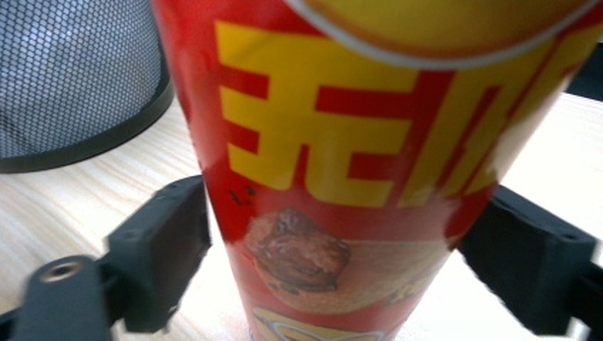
What distance separates the spot at 575,138 from the camera?
266 mm.
What is the depth separation between the spot at 268,316 and the spot at 150,103, the farther of the two?
194 mm.
Distance of the spot at 17,232 from the lens?
189 mm.
Identify whichever of the spot at 22,201 and the spot at 553,162 lies farther from the camera.
The spot at 553,162.
Camera distance of the spot at 29,105?
199 mm.
